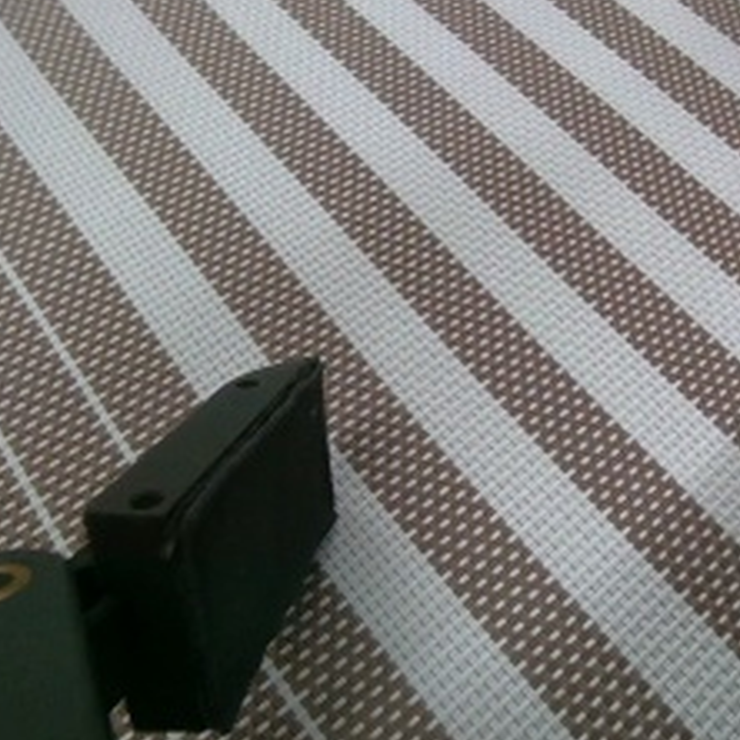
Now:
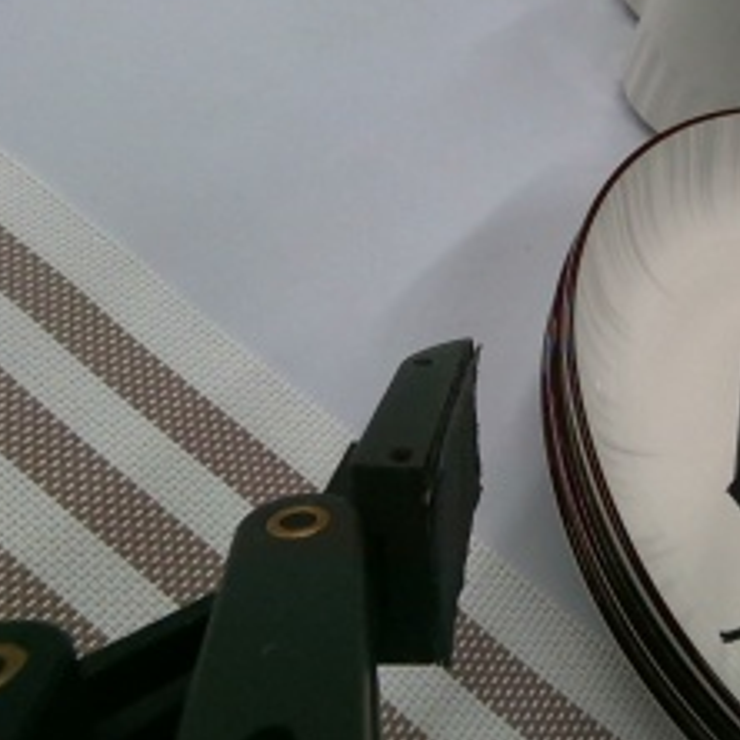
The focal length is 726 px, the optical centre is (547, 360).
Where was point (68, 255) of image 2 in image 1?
out of view
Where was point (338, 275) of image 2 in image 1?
out of view
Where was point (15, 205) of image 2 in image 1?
out of view
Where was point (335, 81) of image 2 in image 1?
out of view
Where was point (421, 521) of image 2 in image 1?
on the gripper
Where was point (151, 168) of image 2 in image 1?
out of view
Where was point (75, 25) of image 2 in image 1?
out of view
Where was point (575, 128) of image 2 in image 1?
out of view
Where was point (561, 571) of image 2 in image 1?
out of view
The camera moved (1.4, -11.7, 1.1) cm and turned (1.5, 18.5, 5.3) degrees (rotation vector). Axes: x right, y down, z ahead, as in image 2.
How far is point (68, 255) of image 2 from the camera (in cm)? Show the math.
In image 1: out of view, so can't triangulate
Estimated depth ≈ 16.6 cm
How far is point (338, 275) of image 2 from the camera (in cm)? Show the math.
In image 1: out of view, so can't triangulate
Estimated depth ≈ 18.5 cm
